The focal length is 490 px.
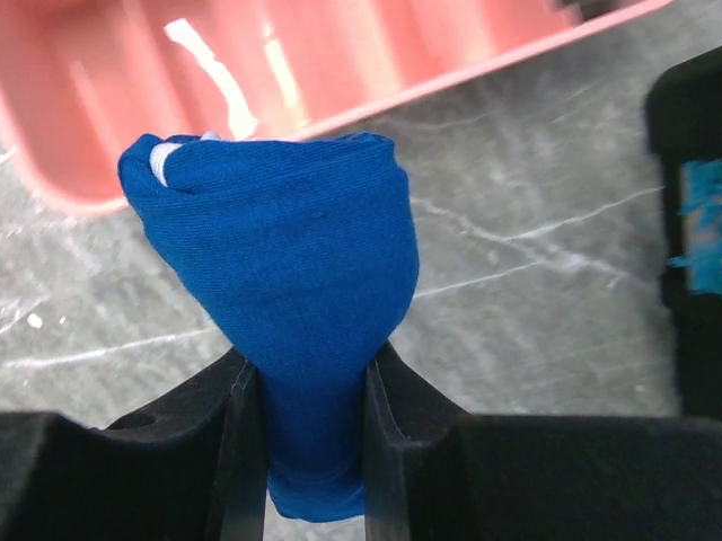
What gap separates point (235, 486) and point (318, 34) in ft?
0.857

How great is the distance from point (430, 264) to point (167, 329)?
0.538 feet

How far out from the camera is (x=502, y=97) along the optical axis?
0.980 ft

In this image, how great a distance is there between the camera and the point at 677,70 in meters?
0.289

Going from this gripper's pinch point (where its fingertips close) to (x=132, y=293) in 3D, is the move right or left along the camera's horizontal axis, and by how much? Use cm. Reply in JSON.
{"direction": "left", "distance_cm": 12.1}

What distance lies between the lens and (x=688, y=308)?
307mm

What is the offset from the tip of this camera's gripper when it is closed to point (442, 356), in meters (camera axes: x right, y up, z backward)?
(0.065, -0.037, -0.167)

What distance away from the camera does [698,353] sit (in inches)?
12.11

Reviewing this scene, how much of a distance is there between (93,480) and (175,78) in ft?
0.894

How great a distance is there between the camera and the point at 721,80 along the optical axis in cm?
24.3

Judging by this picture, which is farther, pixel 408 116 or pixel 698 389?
pixel 698 389

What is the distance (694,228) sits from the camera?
0.816 feet

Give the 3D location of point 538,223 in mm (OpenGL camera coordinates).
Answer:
(111, 30, -313)

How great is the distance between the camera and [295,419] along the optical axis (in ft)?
0.360

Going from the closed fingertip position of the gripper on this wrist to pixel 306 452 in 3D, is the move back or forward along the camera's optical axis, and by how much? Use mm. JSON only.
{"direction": "back", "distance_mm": 34}

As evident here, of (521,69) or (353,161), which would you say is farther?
(521,69)

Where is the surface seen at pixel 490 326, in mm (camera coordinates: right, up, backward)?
(82, -36, -318)

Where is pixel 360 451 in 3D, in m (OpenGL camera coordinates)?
(0.000, -0.044, -0.119)

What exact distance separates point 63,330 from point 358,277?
0.828ft

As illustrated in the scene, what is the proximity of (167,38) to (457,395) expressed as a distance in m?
0.276

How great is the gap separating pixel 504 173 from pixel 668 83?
10.4 centimetres

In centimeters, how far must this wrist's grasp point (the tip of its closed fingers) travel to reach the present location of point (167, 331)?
17.3

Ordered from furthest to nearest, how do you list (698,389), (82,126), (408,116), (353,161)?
(698,389), (408,116), (82,126), (353,161)

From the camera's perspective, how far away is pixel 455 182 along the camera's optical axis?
30.1 centimetres

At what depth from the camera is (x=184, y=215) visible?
0.087 meters

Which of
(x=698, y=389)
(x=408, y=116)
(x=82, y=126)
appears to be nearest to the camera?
(x=82, y=126)

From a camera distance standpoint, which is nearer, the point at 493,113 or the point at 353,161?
the point at 353,161
